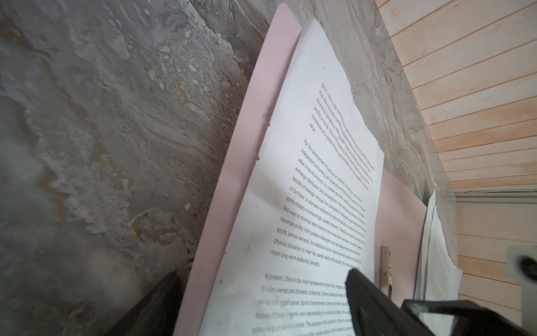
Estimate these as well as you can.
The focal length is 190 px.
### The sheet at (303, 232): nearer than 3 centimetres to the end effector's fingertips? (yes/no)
no

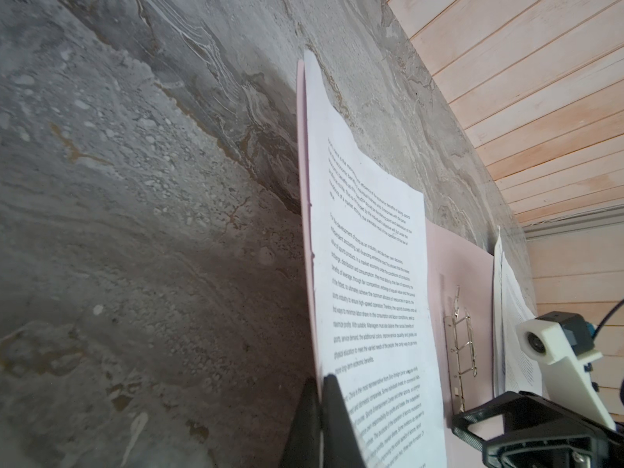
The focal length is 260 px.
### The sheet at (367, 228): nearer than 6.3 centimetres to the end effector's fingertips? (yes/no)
no

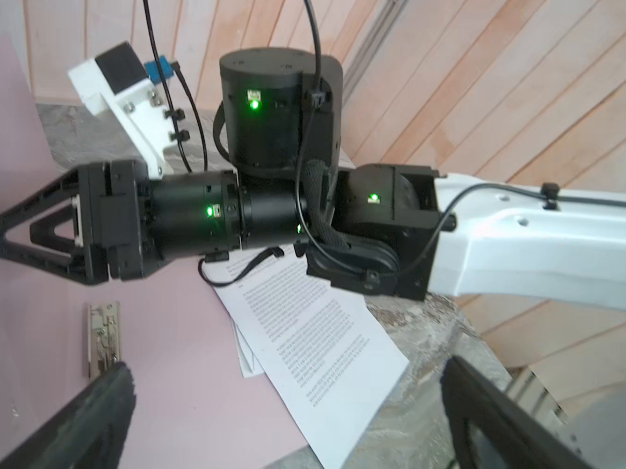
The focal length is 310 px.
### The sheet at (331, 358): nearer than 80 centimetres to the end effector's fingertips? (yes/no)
yes

